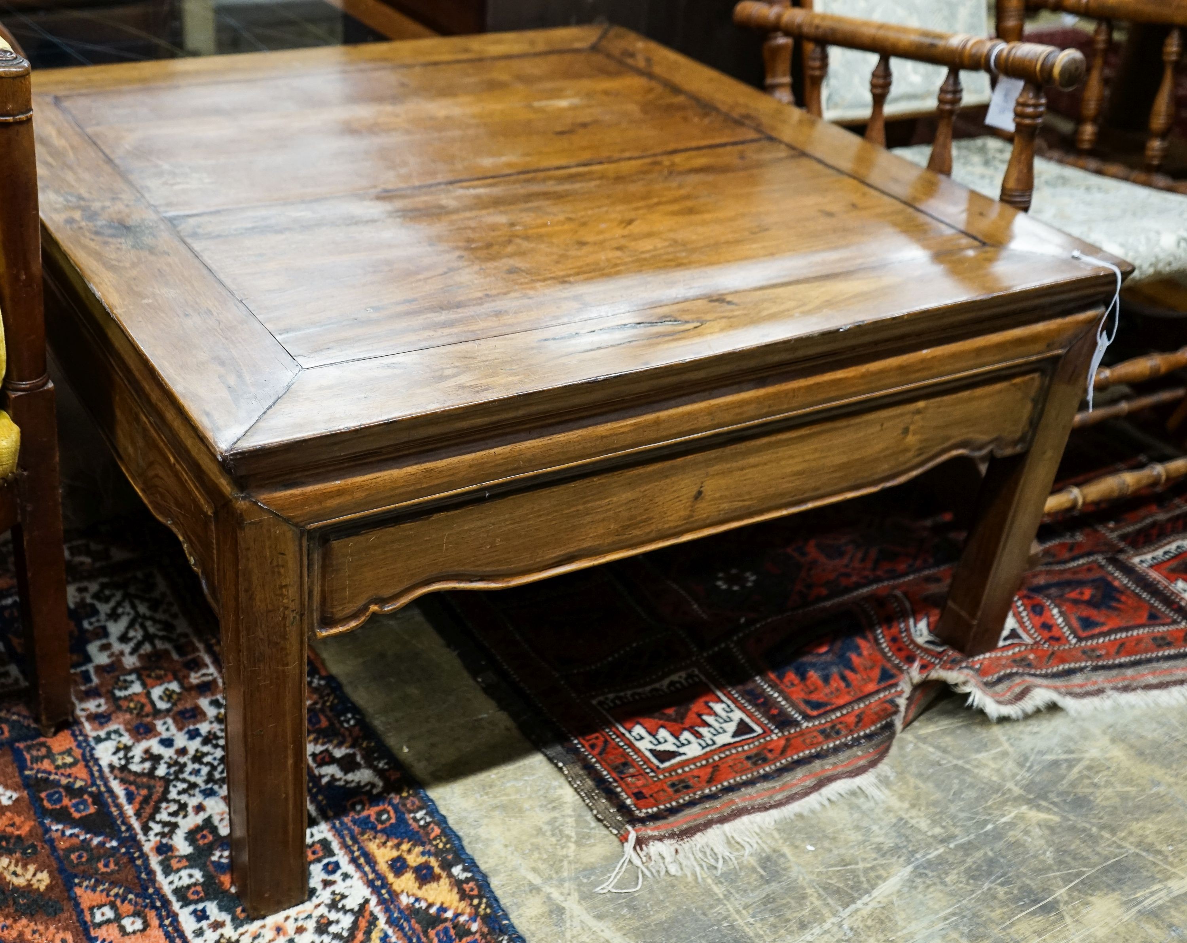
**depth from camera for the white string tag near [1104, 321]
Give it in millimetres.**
Around 2034 mm

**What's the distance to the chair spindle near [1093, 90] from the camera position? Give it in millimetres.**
Around 2543 mm

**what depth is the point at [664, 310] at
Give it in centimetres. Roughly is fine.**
Around 183 cm

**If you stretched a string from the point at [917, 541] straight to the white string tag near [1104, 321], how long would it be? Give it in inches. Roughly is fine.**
Around 21 in

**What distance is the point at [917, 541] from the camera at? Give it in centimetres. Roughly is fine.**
Around 251 cm

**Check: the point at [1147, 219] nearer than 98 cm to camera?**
No

